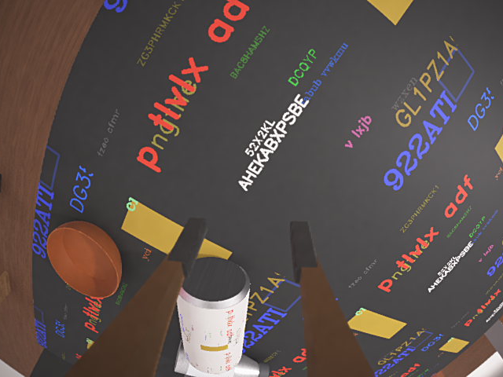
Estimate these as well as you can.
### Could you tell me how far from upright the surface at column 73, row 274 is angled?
17°

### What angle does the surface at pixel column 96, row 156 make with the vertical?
90°

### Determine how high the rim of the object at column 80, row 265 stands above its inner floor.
2.4 centimeters

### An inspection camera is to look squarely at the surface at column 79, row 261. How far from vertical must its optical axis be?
0°

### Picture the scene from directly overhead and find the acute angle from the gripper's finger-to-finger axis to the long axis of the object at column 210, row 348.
84°

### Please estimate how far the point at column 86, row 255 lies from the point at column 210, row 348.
16.5 centimeters

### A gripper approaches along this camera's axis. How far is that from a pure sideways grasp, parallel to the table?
67°

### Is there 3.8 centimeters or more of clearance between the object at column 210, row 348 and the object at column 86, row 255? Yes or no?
yes

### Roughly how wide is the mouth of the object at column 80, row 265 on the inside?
8.8 centimeters

